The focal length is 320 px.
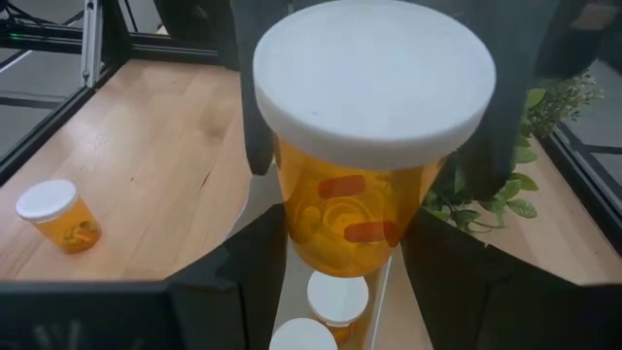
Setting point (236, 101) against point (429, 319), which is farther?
point (236, 101)

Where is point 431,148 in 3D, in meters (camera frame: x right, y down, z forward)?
(0.021, -0.005, 0.055)

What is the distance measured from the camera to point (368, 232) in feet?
0.265

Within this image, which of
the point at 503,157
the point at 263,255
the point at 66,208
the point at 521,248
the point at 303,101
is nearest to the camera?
the point at 303,101

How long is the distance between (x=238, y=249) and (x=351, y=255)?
3.3cm

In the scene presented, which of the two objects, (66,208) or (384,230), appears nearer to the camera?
(384,230)

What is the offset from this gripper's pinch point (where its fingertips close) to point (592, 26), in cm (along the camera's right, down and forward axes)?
(9.7, -7.5, 1.1)

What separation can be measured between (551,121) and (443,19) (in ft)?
1.100

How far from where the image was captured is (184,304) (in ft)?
0.138

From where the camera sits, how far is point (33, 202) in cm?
28.1

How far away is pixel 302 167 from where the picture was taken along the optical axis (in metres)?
0.067

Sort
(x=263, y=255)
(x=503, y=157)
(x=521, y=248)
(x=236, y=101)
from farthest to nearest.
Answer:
(x=236, y=101) → (x=521, y=248) → (x=503, y=157) → (x=263, y=255)

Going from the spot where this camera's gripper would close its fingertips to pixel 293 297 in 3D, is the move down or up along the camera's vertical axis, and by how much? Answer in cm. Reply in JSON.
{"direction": "down", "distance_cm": 10.0}

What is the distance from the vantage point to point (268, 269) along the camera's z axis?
85 millimetres

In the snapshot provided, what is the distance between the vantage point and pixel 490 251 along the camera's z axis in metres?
0.073

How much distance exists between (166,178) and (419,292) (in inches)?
14.89

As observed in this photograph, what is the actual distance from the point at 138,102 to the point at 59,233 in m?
0.285

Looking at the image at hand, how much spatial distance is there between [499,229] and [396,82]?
0.388 meters

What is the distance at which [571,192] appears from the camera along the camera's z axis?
0.429m

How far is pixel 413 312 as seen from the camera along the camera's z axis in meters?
0.301

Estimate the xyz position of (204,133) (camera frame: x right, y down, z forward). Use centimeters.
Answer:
(-15.7, -6.3, 46.9)

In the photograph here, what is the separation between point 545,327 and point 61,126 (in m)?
0.583

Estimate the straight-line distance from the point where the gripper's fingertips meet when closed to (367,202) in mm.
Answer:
41

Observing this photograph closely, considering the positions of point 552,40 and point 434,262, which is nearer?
point 434,262

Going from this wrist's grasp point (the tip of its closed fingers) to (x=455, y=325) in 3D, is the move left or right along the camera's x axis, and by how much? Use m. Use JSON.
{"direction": "right", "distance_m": 0.022}

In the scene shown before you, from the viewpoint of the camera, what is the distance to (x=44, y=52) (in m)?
0.621

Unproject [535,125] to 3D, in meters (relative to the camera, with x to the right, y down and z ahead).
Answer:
(0.236, -0.053, 0.331)
